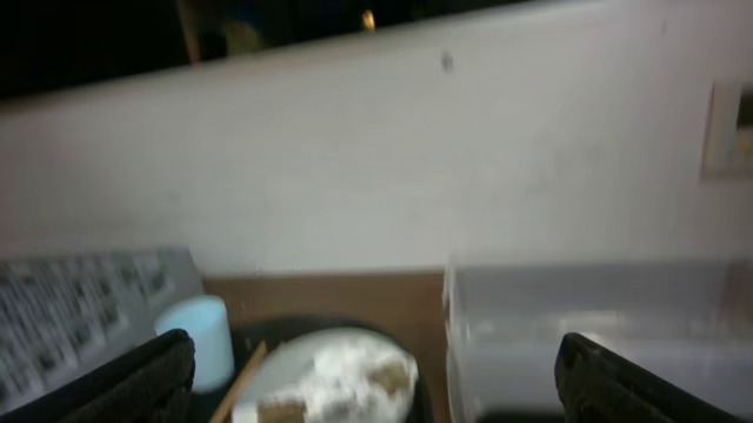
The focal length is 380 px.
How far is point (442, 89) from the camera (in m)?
0.571
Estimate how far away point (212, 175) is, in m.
0.698
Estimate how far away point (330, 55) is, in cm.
58.8
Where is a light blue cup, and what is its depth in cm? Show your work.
Position in the image: (197, 316)
Opposite edges: (180, 302), (228, 379)
Size in the image = √((228 - 180)² + (379 - 302)²) = 91 px
True size ≈ 11.1 cm
Distance = focal length × true size / size in the image = 380 × 11.1 / 91 = 46.4 cm
